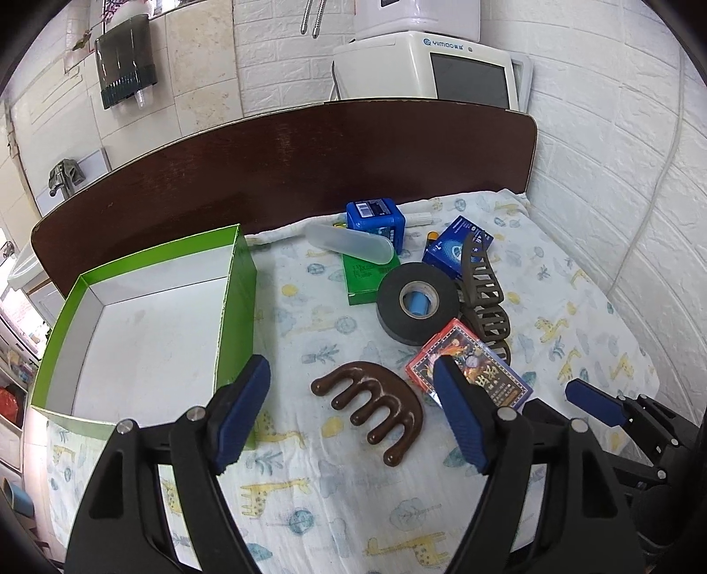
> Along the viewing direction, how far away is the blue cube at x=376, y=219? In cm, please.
Approximately 27.8 cm.
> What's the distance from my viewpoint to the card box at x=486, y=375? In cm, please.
That's 17.5 cm.
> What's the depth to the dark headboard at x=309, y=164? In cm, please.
I'd say 28.5 cm.
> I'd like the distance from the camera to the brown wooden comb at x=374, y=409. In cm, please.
Close to 18.7 cm.
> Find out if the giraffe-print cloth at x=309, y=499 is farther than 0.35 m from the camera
No
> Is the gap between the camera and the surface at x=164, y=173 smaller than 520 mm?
Yes
